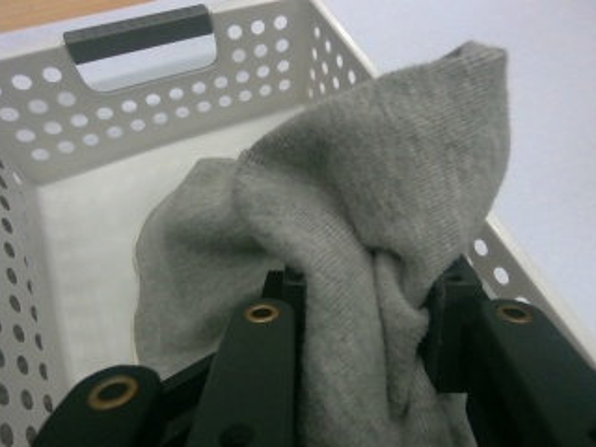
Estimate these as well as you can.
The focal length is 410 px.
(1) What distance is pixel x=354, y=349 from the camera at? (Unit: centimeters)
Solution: About 7.6 cm from the camera.
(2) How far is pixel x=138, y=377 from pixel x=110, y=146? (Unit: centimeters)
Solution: 24.5 cm
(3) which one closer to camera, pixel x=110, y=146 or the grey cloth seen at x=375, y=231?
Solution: The grey cloth seen at x=375, y=231 is closest.
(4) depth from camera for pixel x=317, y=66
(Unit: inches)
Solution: It's 10.4 in away.
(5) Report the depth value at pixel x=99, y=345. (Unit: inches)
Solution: Roughly 8.8 in from the viewpoint.
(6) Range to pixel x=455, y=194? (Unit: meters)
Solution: It's 0.079 m away.
